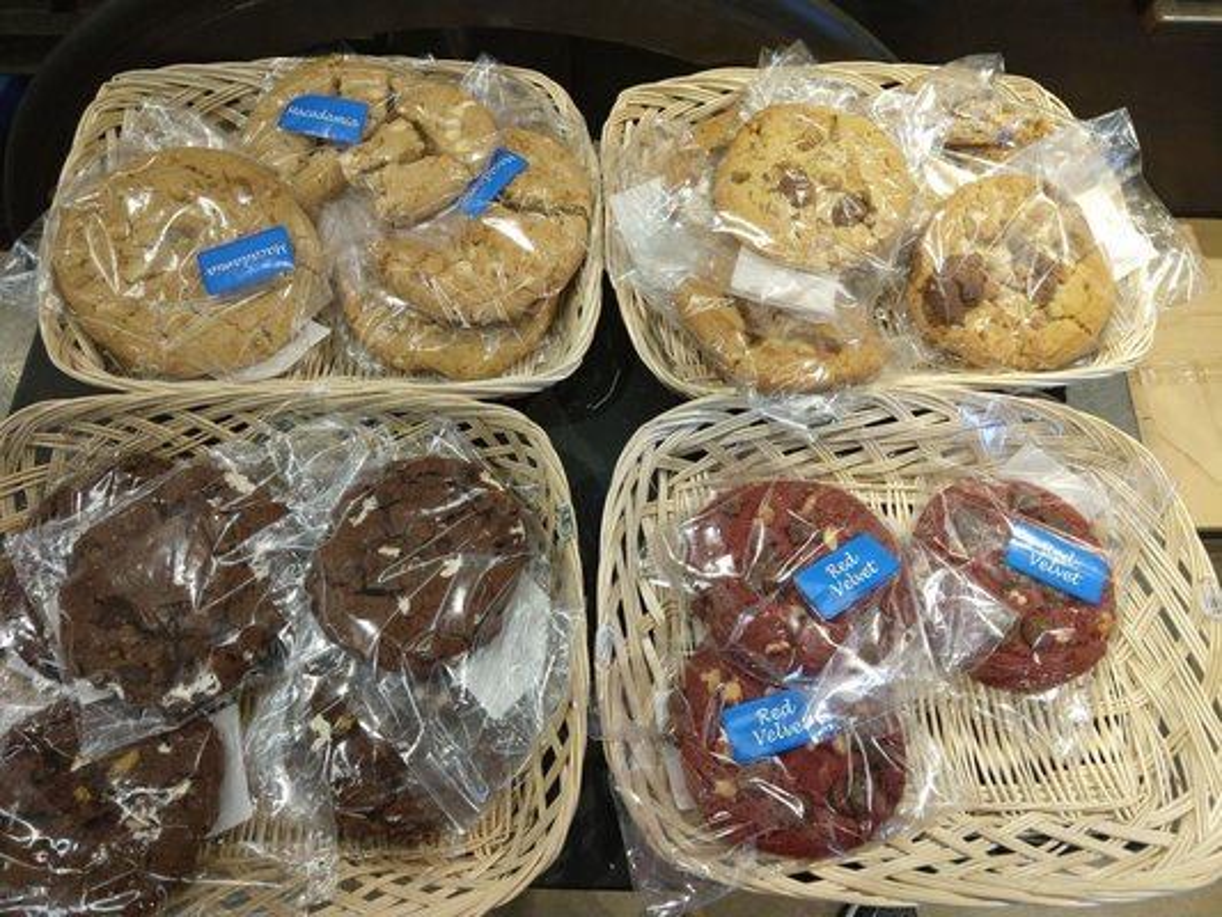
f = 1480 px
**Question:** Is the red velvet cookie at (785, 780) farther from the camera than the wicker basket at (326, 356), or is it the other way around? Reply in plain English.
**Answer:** Comparing how far the red velvet cookie at (785, 780) and the wicker basket at (326, 356) are from the camera, the farther is the wicker basket.

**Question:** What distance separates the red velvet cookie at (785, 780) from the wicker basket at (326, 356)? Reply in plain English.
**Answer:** The straight-line distance between the red velvet cookie at (785, 780) and the wicker basket at (326, 356) is 268mm.

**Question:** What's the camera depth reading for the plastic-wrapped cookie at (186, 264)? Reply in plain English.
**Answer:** Relative to the camera, the plastic-wrapped cookie at (186, 264) sits at a depth of 617mm.

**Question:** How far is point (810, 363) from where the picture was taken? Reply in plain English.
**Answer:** Point (810, 363) sits 611mm from the camera.

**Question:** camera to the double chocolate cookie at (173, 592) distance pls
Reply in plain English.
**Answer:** The range from the camera to the double chocolate cookie at (173, 592) is 554mm.

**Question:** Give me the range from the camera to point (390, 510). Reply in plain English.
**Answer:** Point (390, 510) has a depth from the camera of 577mm.

